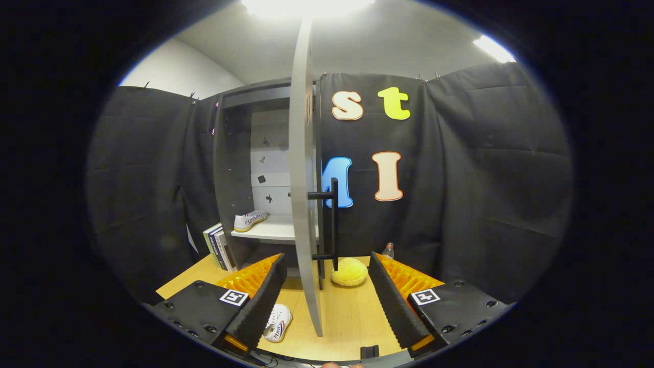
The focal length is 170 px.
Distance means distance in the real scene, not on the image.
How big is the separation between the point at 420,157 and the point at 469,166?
31.8cm

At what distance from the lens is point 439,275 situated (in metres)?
0.756

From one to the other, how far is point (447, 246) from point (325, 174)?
887 mm

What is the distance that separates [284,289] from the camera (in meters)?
0.618

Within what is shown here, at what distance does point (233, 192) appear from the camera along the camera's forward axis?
61.7 centimetres

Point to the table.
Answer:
(352,316)

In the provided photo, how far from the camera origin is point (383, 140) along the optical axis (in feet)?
2.894

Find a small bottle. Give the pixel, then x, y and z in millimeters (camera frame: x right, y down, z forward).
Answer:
(389,250), at (259, 305, 668)

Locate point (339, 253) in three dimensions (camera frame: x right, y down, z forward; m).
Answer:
(0.051, 0.438, 0.957)

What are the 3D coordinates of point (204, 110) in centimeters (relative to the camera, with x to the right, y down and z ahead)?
(-89.0, -65.1, 78.5)

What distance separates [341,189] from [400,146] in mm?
443

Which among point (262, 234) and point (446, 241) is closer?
point (262, 234)

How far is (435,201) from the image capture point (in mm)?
839

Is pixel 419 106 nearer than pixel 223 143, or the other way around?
pixel 223 143

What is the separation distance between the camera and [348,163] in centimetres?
90.3

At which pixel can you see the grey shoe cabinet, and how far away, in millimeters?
(232, 153), 593 millimeters

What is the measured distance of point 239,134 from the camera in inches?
25.38

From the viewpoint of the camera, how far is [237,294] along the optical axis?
0.066 meters

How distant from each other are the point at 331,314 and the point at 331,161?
0.845m

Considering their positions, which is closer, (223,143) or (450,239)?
(223,143)
